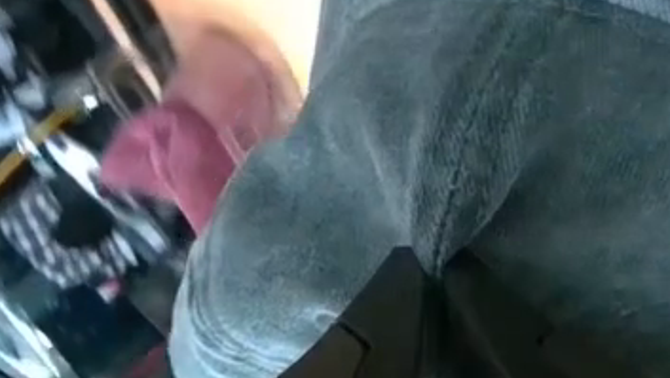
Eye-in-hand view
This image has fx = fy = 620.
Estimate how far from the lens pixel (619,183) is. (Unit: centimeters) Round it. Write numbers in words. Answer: eleven centimetres
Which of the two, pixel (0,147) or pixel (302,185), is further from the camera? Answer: pixel (0,147)
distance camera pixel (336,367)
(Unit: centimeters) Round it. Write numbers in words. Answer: six centimetres
